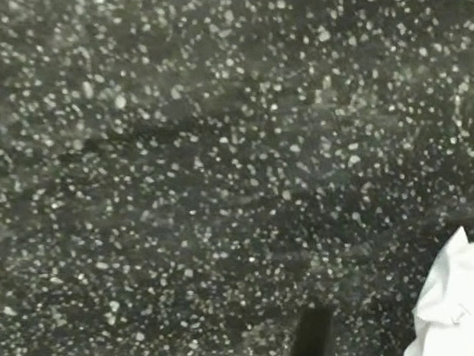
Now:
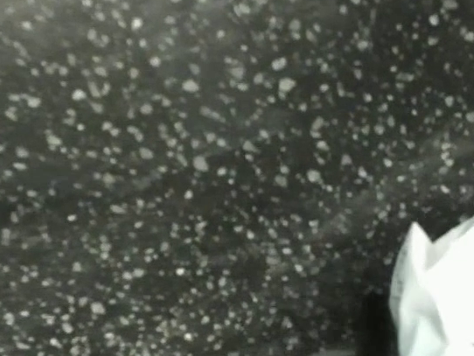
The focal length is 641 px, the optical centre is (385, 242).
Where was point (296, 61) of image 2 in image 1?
[364, 147]
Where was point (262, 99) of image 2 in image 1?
[337, 164]
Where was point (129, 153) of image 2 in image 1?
[243, 180]
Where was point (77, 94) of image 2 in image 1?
[223, 139]
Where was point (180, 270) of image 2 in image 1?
[252, 259]
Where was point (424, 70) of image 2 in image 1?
[440, 167]
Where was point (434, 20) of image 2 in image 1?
[453, 140]
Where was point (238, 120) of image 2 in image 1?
[318, 173]
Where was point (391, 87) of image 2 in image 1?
[418, 173]
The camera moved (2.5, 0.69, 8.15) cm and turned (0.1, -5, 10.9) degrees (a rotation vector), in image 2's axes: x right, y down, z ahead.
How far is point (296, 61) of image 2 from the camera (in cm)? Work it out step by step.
In image 1: (364, 147)
Lens distortion: small
With the camera's turn undone = (364, 147) rotated by (-0.1, 5, -10.9) degrees = (402, 149)
Parallax in x = 402 - 296 = 106 px
Pixels from centre = 402 - 385 = 17 px
Depth = (focal length · move right - pixels from centre · move ahead) / parallax = (641 · 2.5 - 17 · 8.15) / 106 = (1602.5 - 138.55) / 106 = 1463.95 / 106 = 13.8 cm
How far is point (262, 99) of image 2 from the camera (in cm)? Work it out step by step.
In image 1: (337, 164)
Lens distortion: small
With the camera's turn undone = (337, 164) rotated by (-0.1, 5, -10.9) degrees = (379, 171)
Parallax in x = 379 - 262 = 117 px
Pixels from centre = 379 - 385 = -6 px
Depth = (focal length · move right - pixels from centre · move ahead) / parallax = (641 · 2.5 - (-6) · 8.15) / 117 = (1602.5 - (-48.9)) / 117 = 1651.4 / 117 = 14.1 cm
